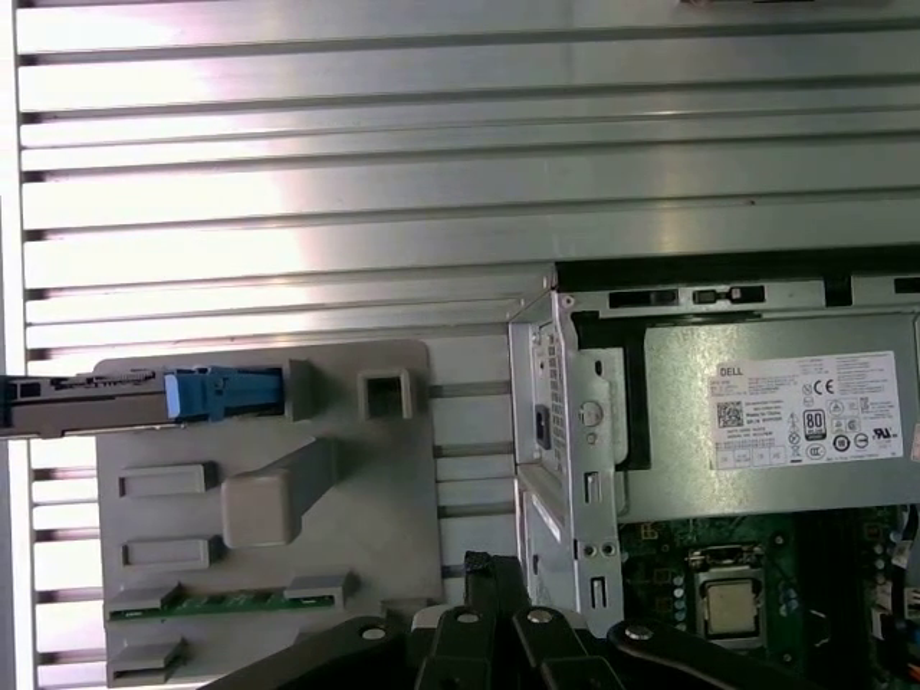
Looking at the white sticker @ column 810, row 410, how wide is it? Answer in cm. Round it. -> About 4 cm.
